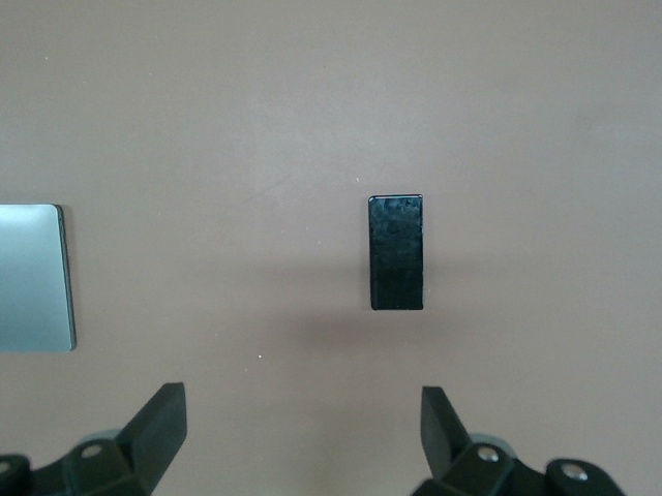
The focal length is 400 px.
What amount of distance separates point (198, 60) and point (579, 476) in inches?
22.51

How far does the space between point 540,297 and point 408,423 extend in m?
0.259

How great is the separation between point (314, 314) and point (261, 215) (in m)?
0.156

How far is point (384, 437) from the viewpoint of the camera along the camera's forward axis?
1.908 feet

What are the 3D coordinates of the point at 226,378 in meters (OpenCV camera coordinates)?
(-0.155, 0.187, 0.576)

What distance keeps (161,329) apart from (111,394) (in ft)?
0.427

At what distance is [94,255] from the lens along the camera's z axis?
1.826 ft

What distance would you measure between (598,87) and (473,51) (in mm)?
168

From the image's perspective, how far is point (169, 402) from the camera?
0.135m

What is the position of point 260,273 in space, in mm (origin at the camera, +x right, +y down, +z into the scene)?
(-102, 33, 555)

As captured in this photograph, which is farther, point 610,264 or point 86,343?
point 86,343

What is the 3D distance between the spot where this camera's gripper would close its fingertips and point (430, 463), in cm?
5.4

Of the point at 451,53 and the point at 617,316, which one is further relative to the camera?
the point at 617,316

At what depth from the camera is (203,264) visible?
0.555 metres

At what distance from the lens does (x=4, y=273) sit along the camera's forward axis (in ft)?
1.819

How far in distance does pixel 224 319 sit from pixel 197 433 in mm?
182

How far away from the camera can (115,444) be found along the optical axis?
11.3 centimetres

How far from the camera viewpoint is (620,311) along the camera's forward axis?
1.799 feet

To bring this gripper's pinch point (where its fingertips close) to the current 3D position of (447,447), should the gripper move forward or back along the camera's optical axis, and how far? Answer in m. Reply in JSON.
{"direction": "back", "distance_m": 0.049}

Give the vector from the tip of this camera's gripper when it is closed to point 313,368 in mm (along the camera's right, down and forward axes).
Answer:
(-17, 110, 408)

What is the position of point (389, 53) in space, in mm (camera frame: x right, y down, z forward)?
(72, -253, 512)

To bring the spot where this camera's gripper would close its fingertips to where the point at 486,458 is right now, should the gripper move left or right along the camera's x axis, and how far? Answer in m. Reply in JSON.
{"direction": "right", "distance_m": 0.050}

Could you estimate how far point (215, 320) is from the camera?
56.6 cm

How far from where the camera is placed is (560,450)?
57.6 centimetres
